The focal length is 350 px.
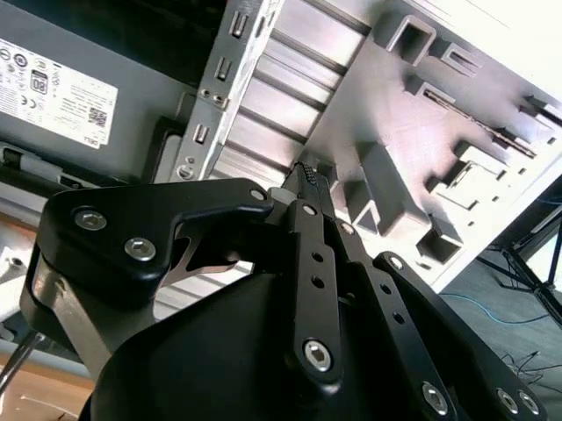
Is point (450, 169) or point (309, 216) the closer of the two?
point (309, 216)

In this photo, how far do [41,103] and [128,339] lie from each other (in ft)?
0.654

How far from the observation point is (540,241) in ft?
4.204

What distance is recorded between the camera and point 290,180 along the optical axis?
164mm

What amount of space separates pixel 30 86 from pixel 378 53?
27.5 centimetres

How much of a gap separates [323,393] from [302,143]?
13.02 inches

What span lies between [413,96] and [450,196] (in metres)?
0.120

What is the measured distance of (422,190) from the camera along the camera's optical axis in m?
0.391

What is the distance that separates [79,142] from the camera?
214 millimetres

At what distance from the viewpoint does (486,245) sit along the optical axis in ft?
1.427

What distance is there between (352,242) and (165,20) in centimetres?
28.6

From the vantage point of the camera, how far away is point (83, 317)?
0.230 feet

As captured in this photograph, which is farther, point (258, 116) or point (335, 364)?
point (258, 116)

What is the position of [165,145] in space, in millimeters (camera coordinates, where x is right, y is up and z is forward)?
(-66, 36, 201)

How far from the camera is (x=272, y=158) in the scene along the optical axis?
0.385m

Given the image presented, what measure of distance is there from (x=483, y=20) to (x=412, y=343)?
0.335 metres

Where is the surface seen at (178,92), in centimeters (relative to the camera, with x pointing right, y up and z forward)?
(-5.7, 6.5, 19.5)

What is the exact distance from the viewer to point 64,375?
83.2 centimetres

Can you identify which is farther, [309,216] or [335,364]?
[309,216]

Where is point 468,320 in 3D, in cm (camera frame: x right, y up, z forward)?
(91.7, -55.1, 167.7)

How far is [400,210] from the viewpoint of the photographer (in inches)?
9.80

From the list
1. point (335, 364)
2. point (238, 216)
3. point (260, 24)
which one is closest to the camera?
point (335, 364)

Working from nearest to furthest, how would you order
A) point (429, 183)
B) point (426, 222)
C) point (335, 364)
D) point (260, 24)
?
point (335, 364) → point (260, 24) → point (426, 222) → point (429, 183)
